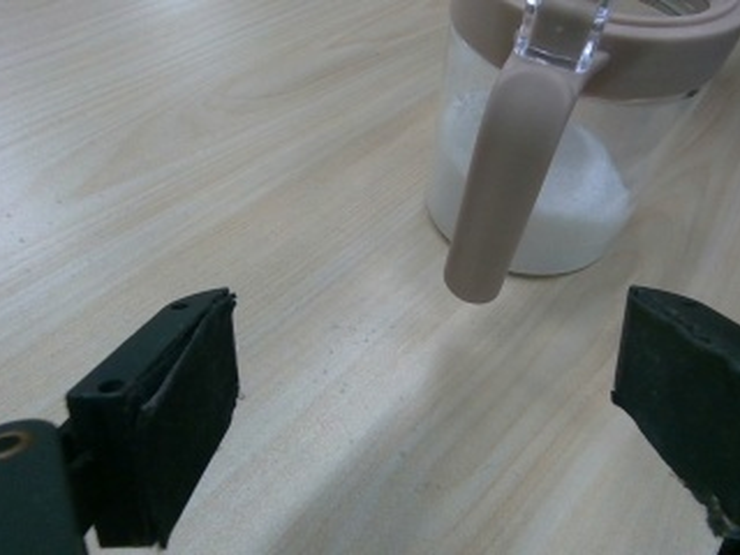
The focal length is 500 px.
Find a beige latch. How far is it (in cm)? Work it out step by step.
Location: (505, 174)
Opposite edges: (479, 128), (552, 156)
Span in pixels = sqrt((552 - 479)**2 + (156 - 128)**2) = 78 px
Real span ~ 1.8 cm
Distance from the camera = focal length * real span / span in pixels = 500 * 1.8 / 78 = 11.5 cm
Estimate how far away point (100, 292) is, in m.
0.168
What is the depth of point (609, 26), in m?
0.111
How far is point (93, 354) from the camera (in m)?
0.154
